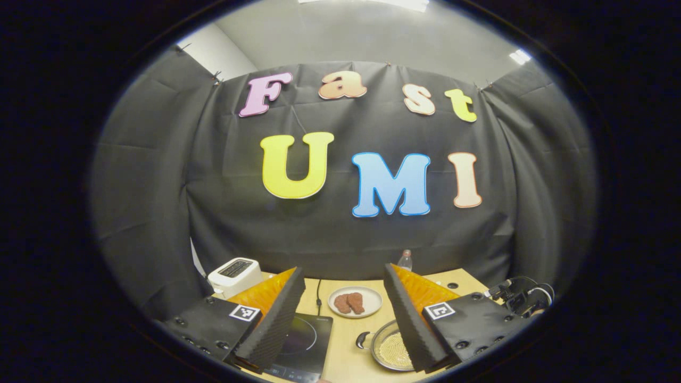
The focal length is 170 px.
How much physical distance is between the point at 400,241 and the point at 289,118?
85.6cm

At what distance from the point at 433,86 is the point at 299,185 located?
3.396 feet

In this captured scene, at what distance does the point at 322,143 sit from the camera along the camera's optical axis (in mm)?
722

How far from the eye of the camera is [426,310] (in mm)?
61

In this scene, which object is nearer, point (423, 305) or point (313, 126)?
point (423, 305)

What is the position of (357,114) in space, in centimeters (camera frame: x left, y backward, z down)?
(-8.2, -73.4, -43.1)

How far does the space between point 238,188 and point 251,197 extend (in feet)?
0.32

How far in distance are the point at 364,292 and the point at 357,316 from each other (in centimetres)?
16.4

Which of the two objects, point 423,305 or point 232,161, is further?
point 232,161

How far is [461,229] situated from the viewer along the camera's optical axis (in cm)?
70.1

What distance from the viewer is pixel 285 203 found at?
0.75 m

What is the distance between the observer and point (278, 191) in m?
0.74

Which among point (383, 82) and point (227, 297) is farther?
point (383, 82)

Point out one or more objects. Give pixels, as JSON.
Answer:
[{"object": "pot", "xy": [391, 350]}, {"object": "cooktop", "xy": [303, 343]}]

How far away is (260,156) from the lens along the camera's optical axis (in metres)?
0.74

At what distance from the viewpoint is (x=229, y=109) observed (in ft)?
2.47

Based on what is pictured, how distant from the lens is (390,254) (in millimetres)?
733

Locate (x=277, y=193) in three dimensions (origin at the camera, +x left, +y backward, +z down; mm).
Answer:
(288, -744, 1)
